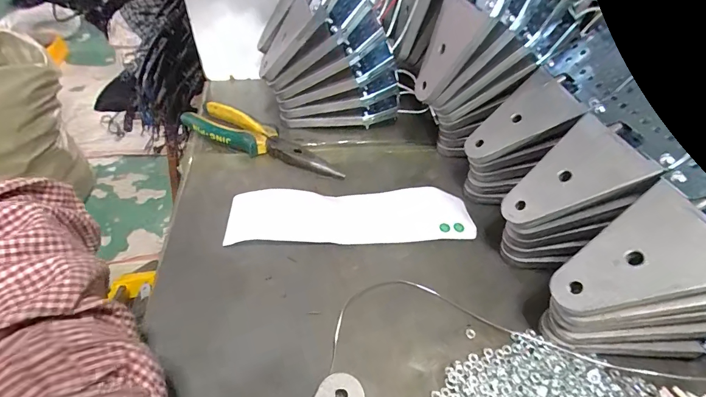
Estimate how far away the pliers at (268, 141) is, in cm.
40.1
